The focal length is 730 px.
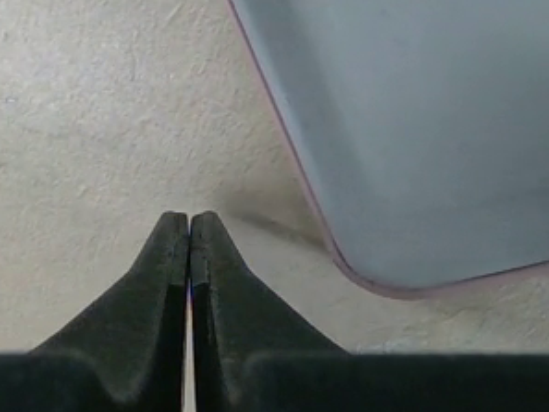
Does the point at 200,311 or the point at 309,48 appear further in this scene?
the point at 309,48

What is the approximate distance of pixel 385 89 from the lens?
144mm

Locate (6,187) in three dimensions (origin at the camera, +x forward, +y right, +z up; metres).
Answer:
(0.171, -0.065, 0.004)

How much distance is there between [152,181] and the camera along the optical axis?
162mm

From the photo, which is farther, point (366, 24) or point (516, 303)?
point (516, 303)

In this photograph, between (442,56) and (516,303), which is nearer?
(442,56)

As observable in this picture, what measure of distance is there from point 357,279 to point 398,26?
0.182ft

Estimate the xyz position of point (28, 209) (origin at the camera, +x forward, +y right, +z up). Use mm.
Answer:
(172, -60, -1)

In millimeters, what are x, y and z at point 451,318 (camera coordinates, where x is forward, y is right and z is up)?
(163, 38, -24)

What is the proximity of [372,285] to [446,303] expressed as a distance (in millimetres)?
16

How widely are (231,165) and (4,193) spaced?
5.9 centimetres

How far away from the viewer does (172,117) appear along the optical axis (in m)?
0.155

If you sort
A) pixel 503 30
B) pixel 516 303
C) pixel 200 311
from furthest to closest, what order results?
pixel 516 303 > pixel 503 30 > pixel 200 311

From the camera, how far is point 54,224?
173 mm

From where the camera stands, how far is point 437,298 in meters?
0.162

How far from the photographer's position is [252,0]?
0.460 ft

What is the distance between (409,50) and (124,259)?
0.082 meters

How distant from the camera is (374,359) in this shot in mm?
36

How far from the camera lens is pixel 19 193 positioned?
0.560 ft

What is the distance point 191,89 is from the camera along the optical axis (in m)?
0.151

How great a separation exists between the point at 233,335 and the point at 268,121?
73mm

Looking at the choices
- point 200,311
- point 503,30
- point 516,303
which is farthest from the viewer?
point 516,303
